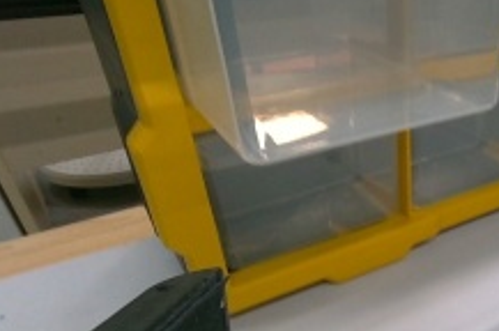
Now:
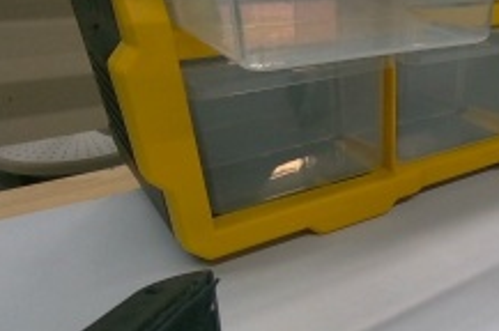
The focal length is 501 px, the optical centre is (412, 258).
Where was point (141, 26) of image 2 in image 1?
[156, 109]
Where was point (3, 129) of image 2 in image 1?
[53, 148]
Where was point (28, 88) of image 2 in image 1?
[75, 108]
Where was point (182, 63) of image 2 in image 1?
[196, 136]
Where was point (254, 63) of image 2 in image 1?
[260, 154]
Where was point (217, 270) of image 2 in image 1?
[235, 323]
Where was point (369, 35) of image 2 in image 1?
[371, 117]
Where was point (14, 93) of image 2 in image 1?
[63, 113]
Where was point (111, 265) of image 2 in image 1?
hidden
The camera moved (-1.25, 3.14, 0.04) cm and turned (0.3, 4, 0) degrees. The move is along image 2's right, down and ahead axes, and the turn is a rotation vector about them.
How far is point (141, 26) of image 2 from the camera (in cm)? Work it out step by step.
Match in image 1: (156, 109)
Lens distortion: small
Corrected for the turn = (156, 109) rotated by (-0.3, -4, 0) degrees = (111, 106)
Shift in y = 106 - 26 = 80 px
Pixels from centre = 106 - 258 = -152 px
Depth = (focal length * move down - pixels from centre * move ahead) / shift = (501 * 3.14 - (-152) * 0.04) / 80 = (1573.14 - (-6.08)) / 80 = 1579.22 / 80 = 19.7 cm
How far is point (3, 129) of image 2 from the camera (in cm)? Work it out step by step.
Match in image 1: (53, 148)
Lens distortion: too large to triangulate
Estimated depth ~ 107.4 cm
